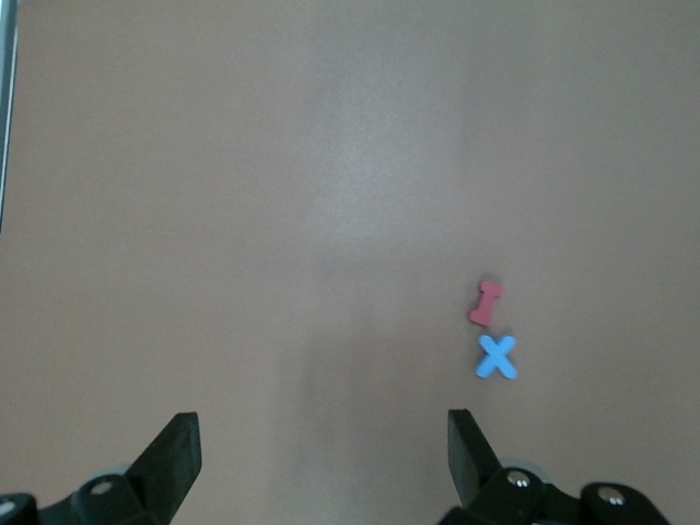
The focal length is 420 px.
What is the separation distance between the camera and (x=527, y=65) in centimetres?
31.8

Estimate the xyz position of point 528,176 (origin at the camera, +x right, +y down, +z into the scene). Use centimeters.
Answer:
(13.3, -6.6, 31.9)

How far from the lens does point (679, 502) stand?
1.034ft

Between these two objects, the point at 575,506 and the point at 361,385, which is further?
the point at 361,385

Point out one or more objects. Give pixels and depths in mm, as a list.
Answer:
- red letter (486,302): 315 mm

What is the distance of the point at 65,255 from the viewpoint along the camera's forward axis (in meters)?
0.34

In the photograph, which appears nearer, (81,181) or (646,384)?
(646,384)

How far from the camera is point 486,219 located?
0.32m

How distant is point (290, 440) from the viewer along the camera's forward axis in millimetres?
334

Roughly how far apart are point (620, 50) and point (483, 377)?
0.27 meters

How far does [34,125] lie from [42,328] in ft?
0.55

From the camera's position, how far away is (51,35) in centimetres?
34.2

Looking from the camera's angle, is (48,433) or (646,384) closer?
(646,384)

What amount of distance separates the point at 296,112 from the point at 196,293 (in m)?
0.16

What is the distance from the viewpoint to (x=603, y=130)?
0.32 meters

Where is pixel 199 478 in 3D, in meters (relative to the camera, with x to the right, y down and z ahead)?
(-0.124, 0.173, 0.340)

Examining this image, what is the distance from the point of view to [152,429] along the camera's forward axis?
341 millimetres

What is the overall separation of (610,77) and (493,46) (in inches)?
3.54
